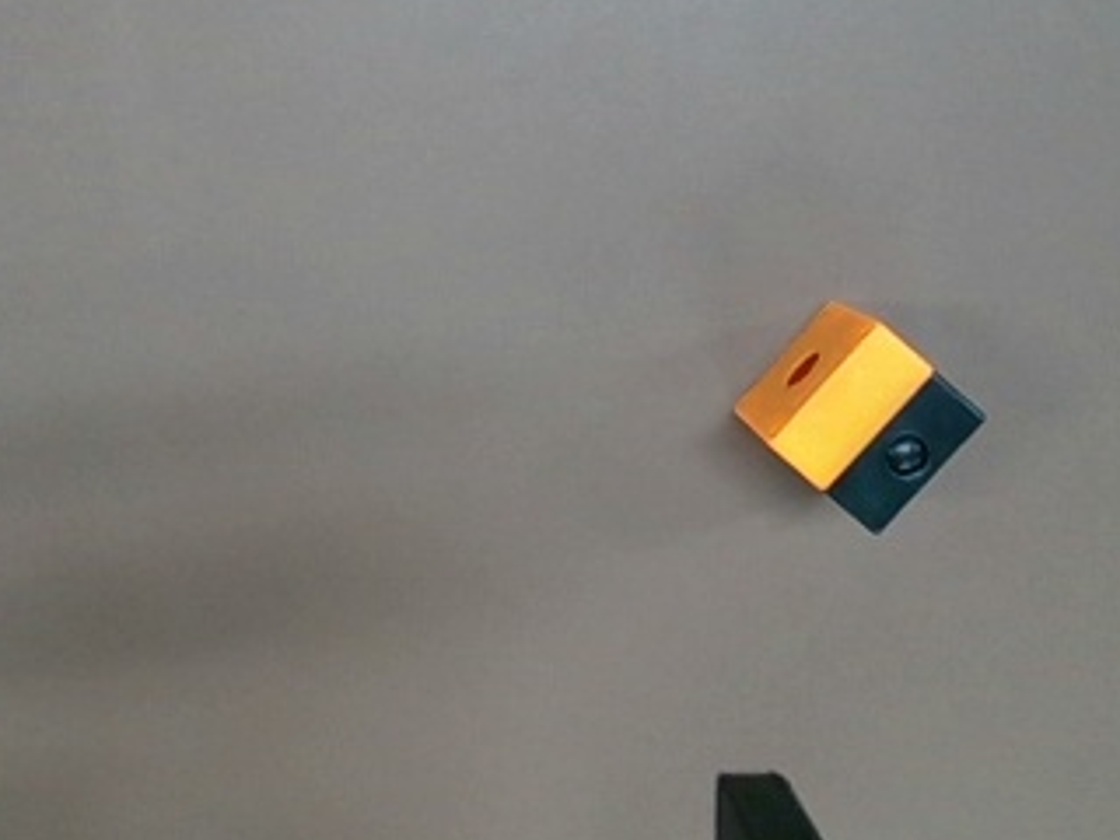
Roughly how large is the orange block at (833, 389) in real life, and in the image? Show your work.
Physical size: about 7.0 cm
Opposite edges: (777, 454), (886, 331)
Size in the image = sqrt((886 - 777)^2 + (454 - 331)^2) = 164 px
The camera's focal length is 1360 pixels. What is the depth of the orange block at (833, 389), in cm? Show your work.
Distance = focal length * physical size / size in the image = 1360 * 7.0 / 164 = 58.0 cm
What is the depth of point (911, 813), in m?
0.690
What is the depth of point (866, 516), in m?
0.590
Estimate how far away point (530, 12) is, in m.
0.637
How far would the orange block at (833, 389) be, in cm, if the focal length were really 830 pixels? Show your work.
Distance = focal length * physical size / size in the image = 830 * 7.0 / 164 = 35.4 cm
